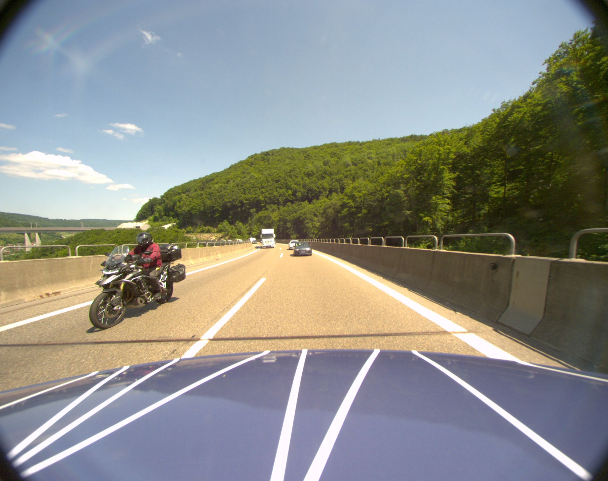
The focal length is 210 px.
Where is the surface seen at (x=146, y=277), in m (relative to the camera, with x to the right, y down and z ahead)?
(-3.56, 0.77, 4.77)

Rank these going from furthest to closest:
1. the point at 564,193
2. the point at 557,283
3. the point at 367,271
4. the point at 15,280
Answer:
the point at 564,193, the point at 367,271, the point at 15,280, the point at 557,283

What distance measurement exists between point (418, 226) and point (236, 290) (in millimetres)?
67928

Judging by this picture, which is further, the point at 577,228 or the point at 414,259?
the point at 577,228

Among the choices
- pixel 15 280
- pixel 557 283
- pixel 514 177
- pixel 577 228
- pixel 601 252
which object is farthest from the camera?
pixel 514 177

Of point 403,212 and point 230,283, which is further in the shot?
point 403,212

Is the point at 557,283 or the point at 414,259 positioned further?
the point at 414,259

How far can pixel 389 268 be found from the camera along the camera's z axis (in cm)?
835

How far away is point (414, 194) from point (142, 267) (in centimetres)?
6613

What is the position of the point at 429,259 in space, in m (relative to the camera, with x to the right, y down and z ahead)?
(3.39, 0.44, 5.84)

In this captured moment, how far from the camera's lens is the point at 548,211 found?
40127mm

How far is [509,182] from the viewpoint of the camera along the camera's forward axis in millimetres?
53451

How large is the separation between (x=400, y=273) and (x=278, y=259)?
12.4 m

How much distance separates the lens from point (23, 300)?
5.86 metres

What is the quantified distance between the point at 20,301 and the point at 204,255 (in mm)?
11630

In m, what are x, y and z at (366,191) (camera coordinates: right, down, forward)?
(21.26, -17.87, 74.15)

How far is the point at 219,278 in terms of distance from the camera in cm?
978

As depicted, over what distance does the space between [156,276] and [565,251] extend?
1723 inches

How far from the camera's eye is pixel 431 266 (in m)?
5.66

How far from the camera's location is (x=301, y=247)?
20284 millimetres

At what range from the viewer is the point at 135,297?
14.0 ft

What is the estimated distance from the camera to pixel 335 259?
15172 millimetres

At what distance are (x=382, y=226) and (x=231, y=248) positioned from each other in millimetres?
58050
